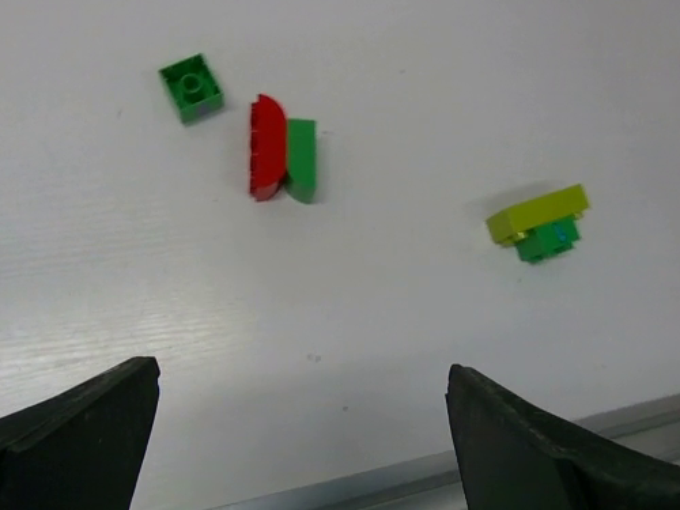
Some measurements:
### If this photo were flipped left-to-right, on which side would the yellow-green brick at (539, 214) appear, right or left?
Left.

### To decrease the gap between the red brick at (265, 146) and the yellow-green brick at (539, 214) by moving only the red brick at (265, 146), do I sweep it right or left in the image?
Right.

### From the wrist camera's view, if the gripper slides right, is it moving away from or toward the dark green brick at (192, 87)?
Away from.

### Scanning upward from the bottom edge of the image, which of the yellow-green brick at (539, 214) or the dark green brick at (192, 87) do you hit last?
The dark green brick.

